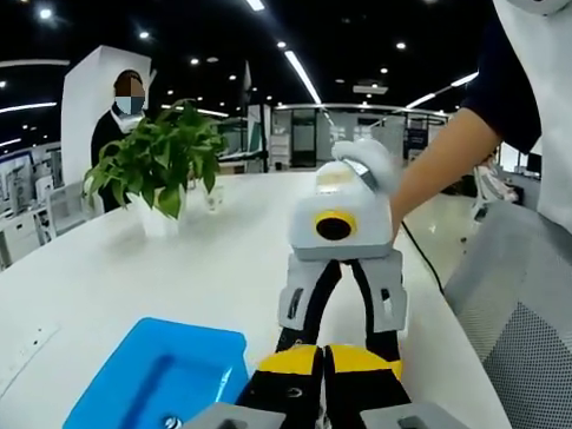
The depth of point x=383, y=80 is 459.6 cm.
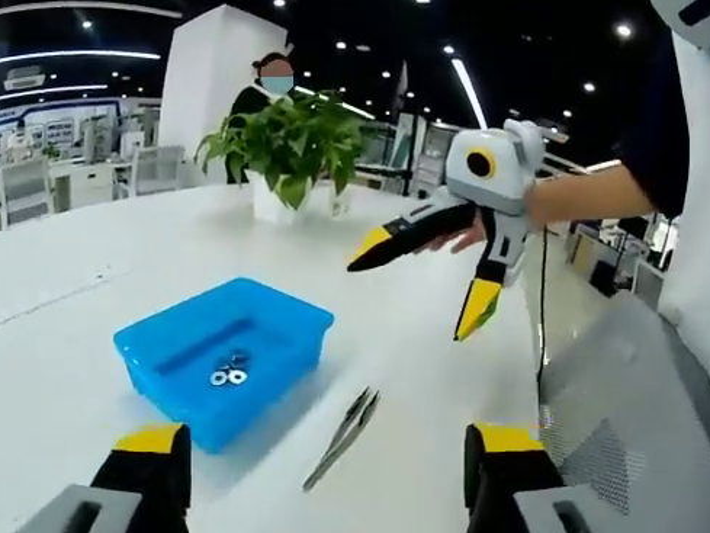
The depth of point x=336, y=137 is 64.1 cm.
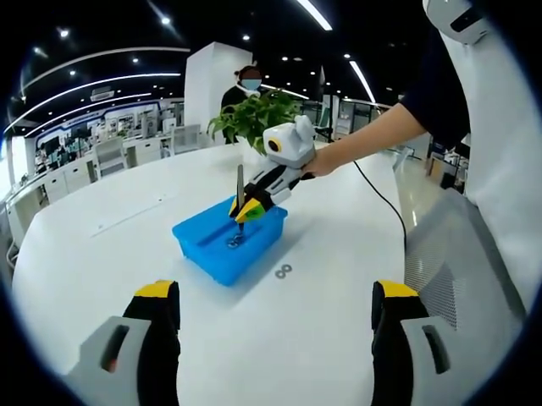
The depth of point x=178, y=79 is 375.9 cm.
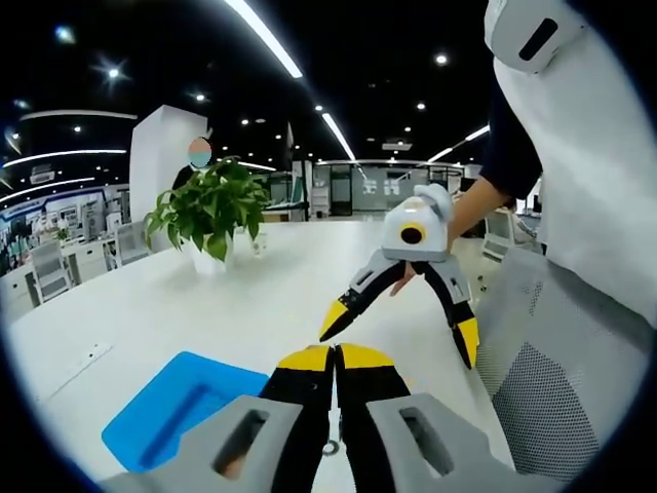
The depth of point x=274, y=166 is 517.7 cm.
